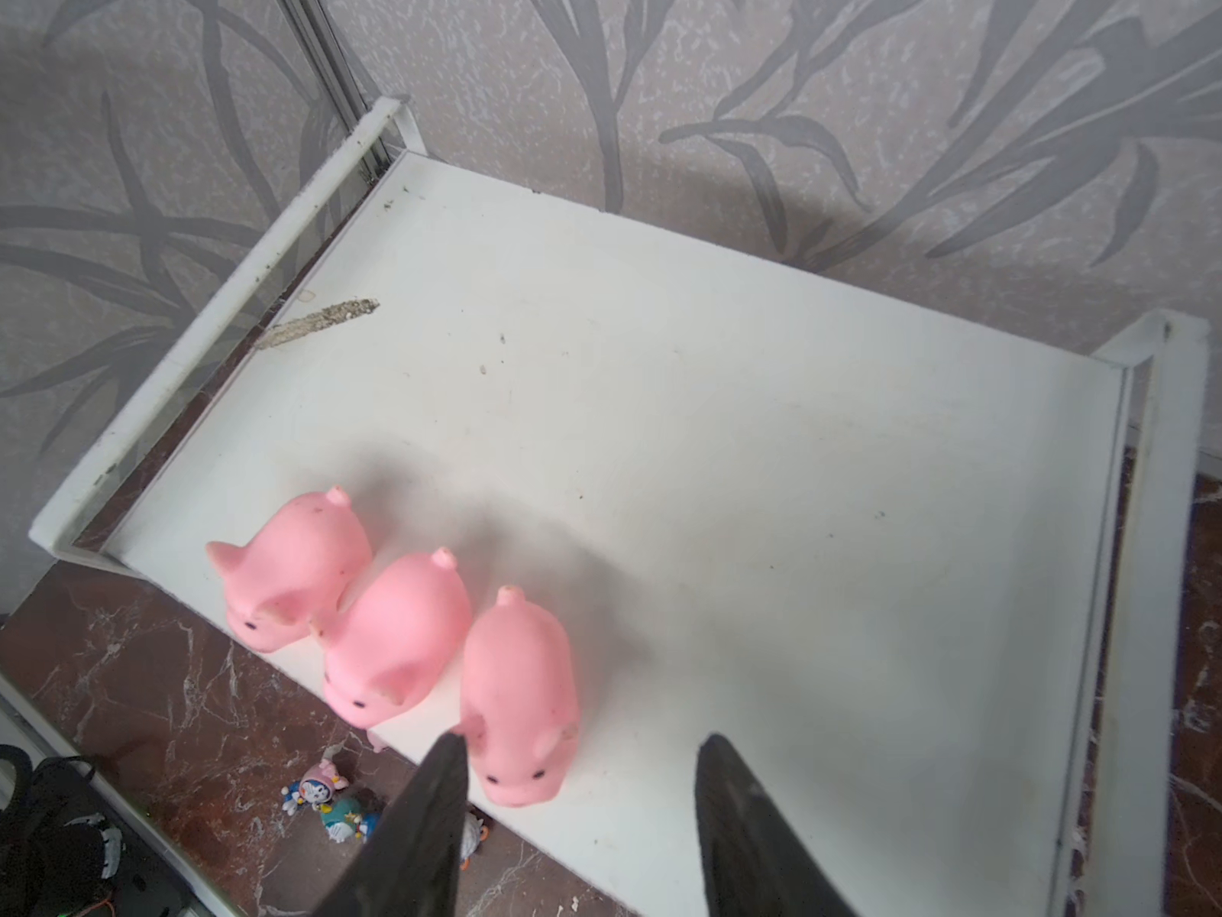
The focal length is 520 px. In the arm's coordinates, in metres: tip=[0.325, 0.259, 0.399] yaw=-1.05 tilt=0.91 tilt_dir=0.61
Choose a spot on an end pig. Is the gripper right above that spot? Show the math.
End pig: at (518, 691)
Spot straight below the gripper: (593, 744)
Error right in the picture ≈ -0.016 m
Error up in the picture ≈ 0.013 m
Picture right, in the arm's axes = (cos(yaw), sin(yaw)) = (cos(-1.05), sin(-1.05)) = (0.498, -0.867)
Picture up, in the arm's axes = (-sin(yaw), cos(yaw)) = (0.867, 0.498)
Move = error right × picture right + error up × picture up = -0.016 × (0.498, -0.867) + 0.013 × (0.867, 0.498) = (0.003, 0.020) m
New position = tip + move = (0.325, 0.259) + (0.003, 0.020) = (0.328, 0.279) m
Distance to move = √(0.003² + 0.020²) = 0.02022 m
Lined up (within 0.02 m)? 0.02022 ≥ 0.02, so no
